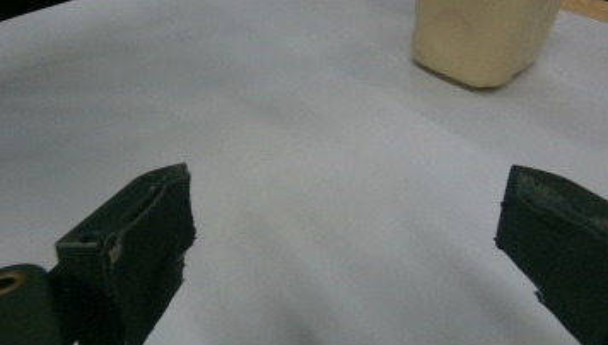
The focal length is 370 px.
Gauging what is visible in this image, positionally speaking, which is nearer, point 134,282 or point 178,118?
point 134,282

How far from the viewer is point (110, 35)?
397 mm

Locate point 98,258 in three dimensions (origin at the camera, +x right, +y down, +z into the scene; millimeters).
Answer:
(-34, 14, 61)

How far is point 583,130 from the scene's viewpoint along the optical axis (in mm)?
239

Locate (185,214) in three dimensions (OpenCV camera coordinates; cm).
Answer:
(-2.8, 1.0, 8.8)

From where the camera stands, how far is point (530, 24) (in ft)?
0.784

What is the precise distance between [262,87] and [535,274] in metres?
0.256

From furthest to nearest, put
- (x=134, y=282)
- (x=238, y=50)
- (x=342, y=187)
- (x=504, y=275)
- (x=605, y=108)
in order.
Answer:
(x=238, y=50)
(x=605, y=108)
(x=342, y=187)
(x=504, y=275)
(x=134, y=282)

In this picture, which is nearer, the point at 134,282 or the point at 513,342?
the point at 134,282

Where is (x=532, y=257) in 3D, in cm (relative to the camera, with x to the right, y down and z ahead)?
(5.1, 1.9, 8.2)

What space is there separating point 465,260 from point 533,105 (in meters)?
0.145

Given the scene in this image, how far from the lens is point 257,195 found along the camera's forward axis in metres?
0.227

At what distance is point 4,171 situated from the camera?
0.262 m

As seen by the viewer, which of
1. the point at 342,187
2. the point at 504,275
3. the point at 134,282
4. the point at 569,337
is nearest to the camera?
the point at 134,282

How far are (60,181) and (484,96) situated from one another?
304mm

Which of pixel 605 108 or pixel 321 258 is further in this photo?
pixel 605 108

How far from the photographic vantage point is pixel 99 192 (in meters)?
0.240

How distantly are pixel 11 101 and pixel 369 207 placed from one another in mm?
327

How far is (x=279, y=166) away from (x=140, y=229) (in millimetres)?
172

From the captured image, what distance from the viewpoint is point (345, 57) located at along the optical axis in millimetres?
325

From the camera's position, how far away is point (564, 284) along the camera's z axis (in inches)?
2.92

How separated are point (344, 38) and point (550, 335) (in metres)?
0.282

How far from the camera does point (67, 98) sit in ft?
1.049
